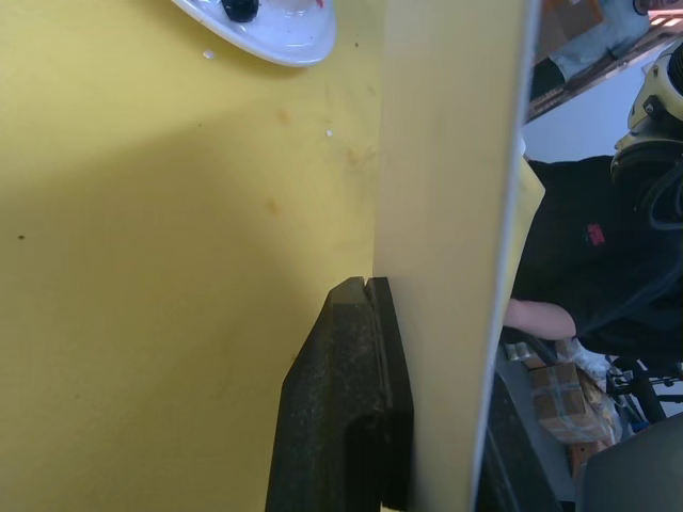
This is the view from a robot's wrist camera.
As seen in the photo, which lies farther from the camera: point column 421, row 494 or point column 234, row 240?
point column 234, row 240
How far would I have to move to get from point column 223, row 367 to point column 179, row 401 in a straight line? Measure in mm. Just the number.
13
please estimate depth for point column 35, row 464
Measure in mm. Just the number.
75
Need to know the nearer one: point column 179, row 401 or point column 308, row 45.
point column 179, row 401
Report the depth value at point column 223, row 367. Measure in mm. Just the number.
104
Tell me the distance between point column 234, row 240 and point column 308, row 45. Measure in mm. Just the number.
87
